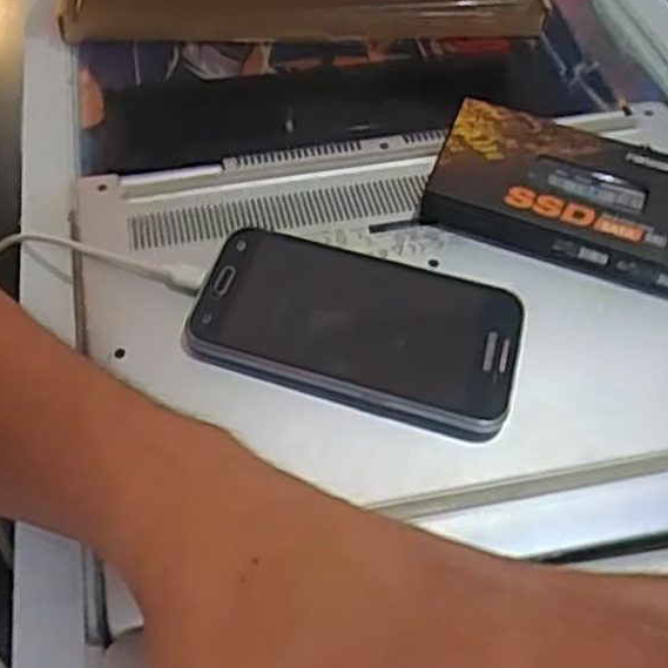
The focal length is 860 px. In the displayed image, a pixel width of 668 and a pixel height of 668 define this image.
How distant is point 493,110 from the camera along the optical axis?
41.2cm

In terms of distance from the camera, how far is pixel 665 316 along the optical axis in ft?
1.237

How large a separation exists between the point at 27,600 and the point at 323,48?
331mm

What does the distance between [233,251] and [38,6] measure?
0.783 ft

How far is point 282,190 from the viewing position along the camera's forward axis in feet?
1.330

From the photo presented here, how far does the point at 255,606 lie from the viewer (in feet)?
0.630

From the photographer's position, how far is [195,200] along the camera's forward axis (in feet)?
1.297

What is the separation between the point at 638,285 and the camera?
15.04 inches

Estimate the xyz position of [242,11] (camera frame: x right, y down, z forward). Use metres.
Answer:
(-0.054, -0.192, 0.488)

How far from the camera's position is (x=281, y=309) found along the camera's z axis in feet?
1.167

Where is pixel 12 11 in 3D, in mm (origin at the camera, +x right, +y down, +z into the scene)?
(-395, -395, 980)

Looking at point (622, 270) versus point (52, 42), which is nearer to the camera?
point (622, 270)

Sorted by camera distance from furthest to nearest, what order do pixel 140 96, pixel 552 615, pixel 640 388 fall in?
1. pixel 140 96
2. pixel 640 388
3. pixel 552 615

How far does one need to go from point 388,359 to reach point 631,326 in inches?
4.17

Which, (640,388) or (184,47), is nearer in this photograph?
(640,388)

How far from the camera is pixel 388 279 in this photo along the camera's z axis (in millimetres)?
371

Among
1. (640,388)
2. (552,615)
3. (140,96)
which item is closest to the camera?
(552,615)

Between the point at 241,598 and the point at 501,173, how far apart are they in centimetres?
25.8

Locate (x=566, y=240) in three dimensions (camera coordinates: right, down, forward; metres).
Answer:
(0.099, -0.042, 0.382)

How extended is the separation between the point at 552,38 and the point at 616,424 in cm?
26.7

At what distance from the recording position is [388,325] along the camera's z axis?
14.05 inches

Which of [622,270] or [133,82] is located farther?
[133,82]
